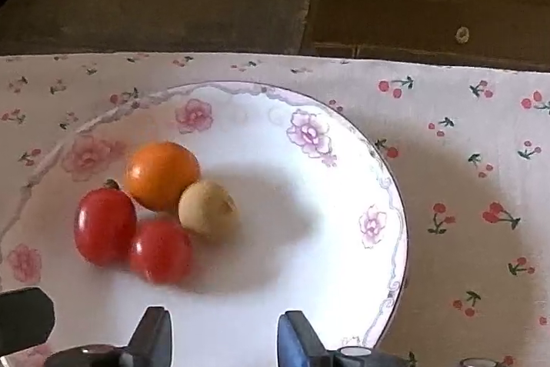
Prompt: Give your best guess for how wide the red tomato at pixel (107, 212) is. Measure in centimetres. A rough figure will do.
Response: About 3 cm

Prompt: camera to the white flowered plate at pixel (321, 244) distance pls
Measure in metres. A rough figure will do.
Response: About 0.26 m

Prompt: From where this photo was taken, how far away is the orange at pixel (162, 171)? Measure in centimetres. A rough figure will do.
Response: About 27 cm

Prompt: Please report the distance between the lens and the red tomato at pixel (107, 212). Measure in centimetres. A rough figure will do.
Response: About 26 cm

